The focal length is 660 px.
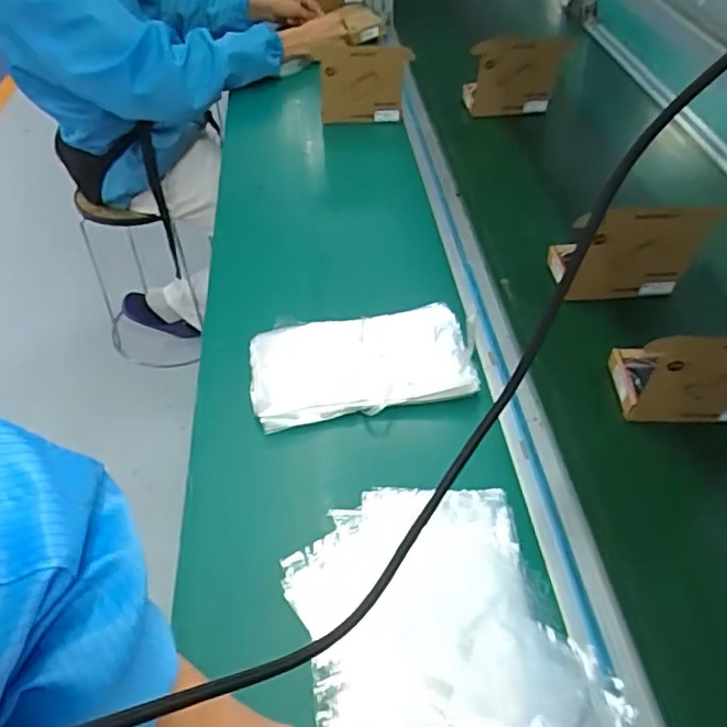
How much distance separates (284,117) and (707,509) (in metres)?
0.87

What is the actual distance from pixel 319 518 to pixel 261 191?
1.873 feet

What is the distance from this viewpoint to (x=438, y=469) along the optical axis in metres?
0.60

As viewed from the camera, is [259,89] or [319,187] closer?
[319,187]

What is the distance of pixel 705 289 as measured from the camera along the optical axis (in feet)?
2.52

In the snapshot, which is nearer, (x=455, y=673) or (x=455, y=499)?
(x=455, y=673)

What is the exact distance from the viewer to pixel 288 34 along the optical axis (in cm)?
126.4

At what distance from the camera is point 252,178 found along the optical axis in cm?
97.4

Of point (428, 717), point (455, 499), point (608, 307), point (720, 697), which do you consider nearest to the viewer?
point (428, 717)

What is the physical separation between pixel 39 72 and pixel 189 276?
59.5cm

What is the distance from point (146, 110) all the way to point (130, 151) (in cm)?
21.4

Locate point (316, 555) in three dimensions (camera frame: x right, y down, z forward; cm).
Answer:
(-3.9, 15.9, 54.0)

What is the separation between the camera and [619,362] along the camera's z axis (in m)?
0.68

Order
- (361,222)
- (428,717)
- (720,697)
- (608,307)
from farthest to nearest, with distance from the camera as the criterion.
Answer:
(361,222) > (608,307) > (720,697) > (428,717)

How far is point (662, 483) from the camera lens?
2.248ft

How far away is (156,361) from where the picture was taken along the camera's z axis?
187.6 centimetres

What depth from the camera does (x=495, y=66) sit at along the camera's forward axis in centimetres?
112.6

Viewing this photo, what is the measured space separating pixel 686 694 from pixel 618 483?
0.697 feet

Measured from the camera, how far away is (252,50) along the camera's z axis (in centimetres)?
115.3

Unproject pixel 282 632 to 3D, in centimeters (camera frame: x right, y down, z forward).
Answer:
(-6.1, 20.3, 49.3)

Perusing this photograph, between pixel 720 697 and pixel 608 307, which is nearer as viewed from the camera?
pixel 720 697

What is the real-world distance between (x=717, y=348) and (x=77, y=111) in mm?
1206

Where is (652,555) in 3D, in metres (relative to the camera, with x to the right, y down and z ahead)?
(0.306, 0.204, 0.693)
